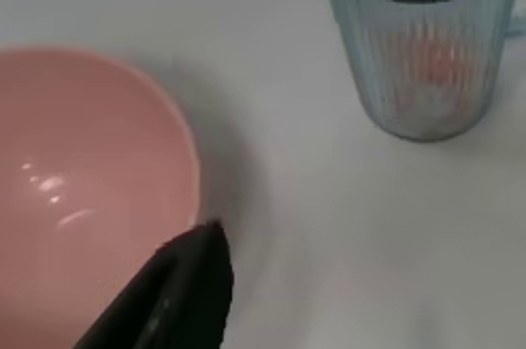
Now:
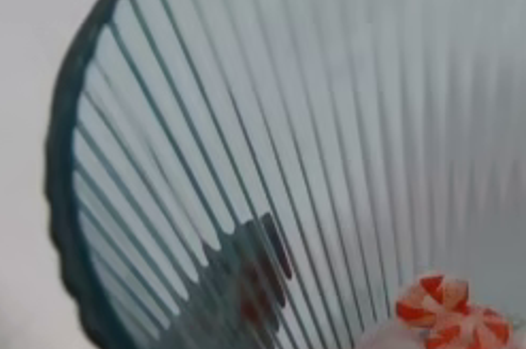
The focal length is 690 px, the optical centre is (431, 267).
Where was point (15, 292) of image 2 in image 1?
[203, 52]
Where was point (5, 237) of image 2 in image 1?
[186, 28]
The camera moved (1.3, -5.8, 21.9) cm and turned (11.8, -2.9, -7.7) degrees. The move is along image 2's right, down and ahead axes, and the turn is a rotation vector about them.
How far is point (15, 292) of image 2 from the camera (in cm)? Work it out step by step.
In image 1: (203, 52)
Lens distortion: small
Corrected for the turn = (203, 52) rotated by (-11.8, 2.9, 7.7) degrees = (270, 178)
Disparity in x = 270 - 15 = 255 px
Pixels from centre = 270 - 431 = -161 px
Depth = (focal length * move right - pixels from centre * move ahead) / disparity = (690 * 1.3 - (-161) * 21.9) / 255 = (897 - (-3525.9)) / 255 = 4422.9 / 255 = 17.3 cm
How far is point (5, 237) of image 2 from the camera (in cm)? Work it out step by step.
In image 1: (186, 28)
Lens distortion: small
Corrected for the turn = (186, 28) rotated by (-11.8, 2.9, 7.7) degrees = (259, 155)
Disparity in x = 259 - 5 = 254 px
Pixels from centre = 259 - 431 = -172 px
Depth = (focal length * move right - pixels from centre * move ahead) / disparity = (690 * 1.3 - (-172) * 21.9) / 254 = (897 - (-3766.8)) / 254 = 4663.8 / 254 = 18.4 cm
